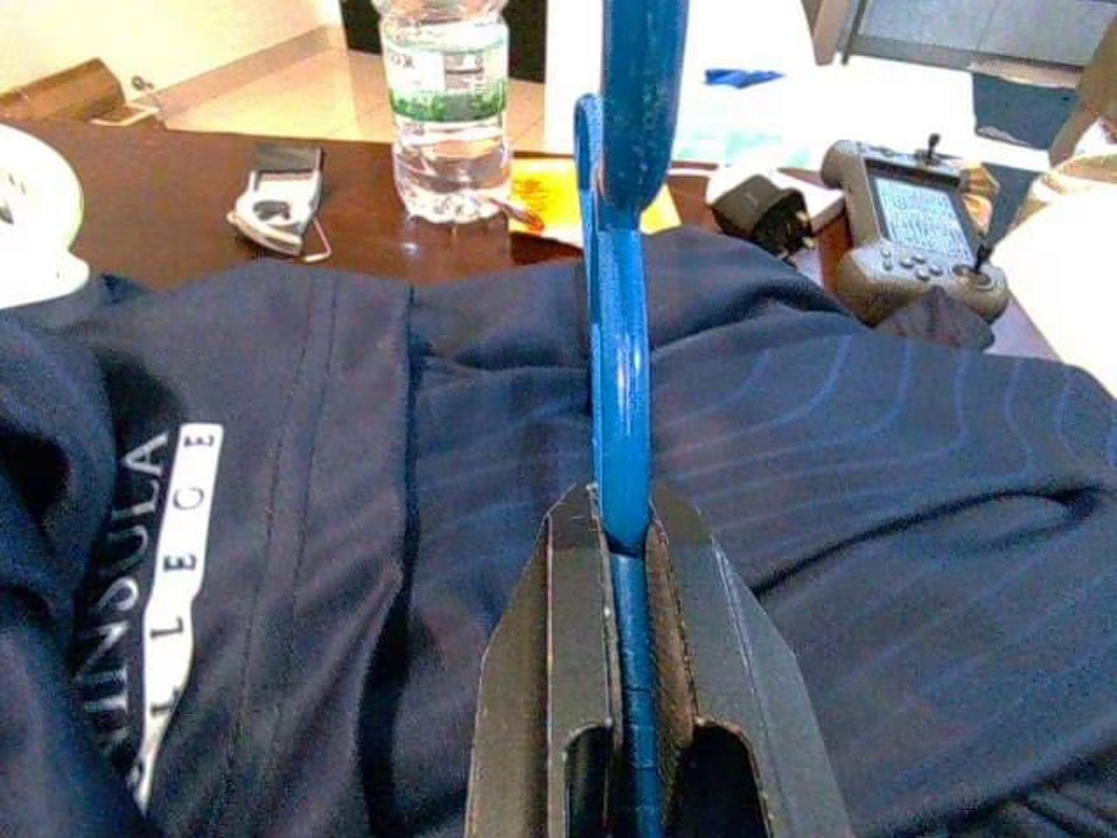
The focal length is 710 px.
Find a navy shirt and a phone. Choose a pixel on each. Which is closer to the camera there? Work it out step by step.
Navy shirt: at (871, 508), depth ≈ 18.9 cm
Phone: at (280, 177), depth ≈ 47.8 cm
Depths: 18.9 < 47.8
Closer to the camera: navy shirt
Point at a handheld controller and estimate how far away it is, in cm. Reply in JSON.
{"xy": [908, 219], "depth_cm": 44.2}
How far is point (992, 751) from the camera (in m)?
0.146
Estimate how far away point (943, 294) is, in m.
0.372
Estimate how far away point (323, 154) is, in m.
0.499
